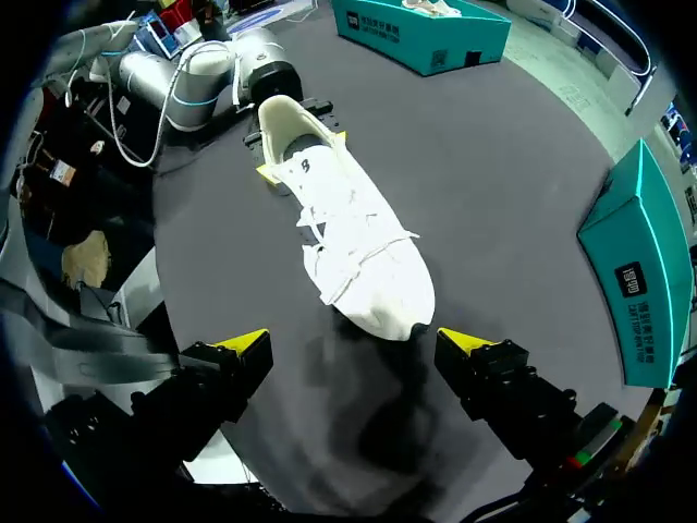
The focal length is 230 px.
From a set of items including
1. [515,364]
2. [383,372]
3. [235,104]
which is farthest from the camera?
[235,104]

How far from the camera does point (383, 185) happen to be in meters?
0.289

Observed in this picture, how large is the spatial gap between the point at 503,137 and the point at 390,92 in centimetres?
21.4

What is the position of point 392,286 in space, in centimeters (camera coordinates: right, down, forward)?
(3.3, 3.0, 19.1)

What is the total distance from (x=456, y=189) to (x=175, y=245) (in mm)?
451

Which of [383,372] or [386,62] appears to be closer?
[383,372]

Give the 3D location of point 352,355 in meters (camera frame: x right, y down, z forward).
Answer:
(-0.001, 0.117, 0.238)

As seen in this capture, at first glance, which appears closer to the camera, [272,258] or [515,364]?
[515,364]

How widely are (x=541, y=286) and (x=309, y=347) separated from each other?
303 mm

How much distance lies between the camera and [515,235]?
24.7cm

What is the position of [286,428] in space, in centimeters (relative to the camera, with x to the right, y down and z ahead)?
(-8.4, 22.4, 21.7)

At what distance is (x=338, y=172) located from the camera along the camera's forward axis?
20.5 cm

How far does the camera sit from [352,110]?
337 mm

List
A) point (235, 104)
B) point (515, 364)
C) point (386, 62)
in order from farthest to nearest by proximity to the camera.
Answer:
1. point (386, 62)
2. point (235, 104)
3. point (515, 364)

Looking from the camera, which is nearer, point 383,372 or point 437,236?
point 383,372

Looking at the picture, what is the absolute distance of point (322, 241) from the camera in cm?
20.2

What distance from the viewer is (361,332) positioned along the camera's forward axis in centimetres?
24.4

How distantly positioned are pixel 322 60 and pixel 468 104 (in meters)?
0.352

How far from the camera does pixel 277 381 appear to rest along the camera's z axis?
237 mm

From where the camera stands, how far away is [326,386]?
0.756ft

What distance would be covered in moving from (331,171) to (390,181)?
0.361 feet

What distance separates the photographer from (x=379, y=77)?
36.0cm

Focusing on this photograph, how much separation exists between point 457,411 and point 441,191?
0.904 feet
